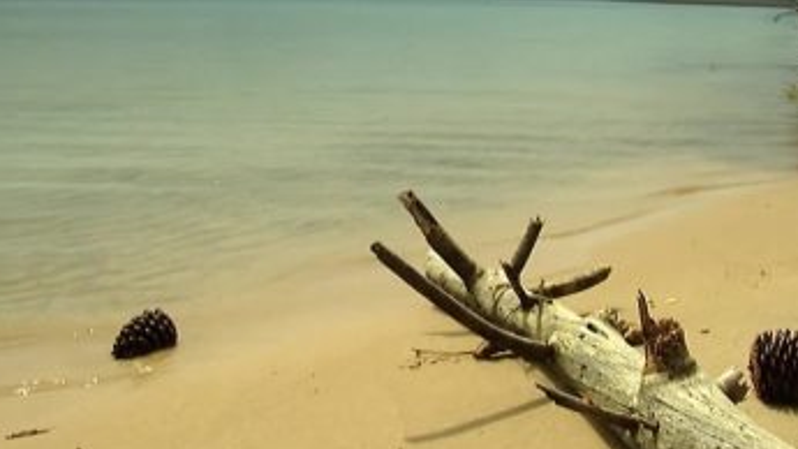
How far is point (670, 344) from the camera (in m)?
3.598
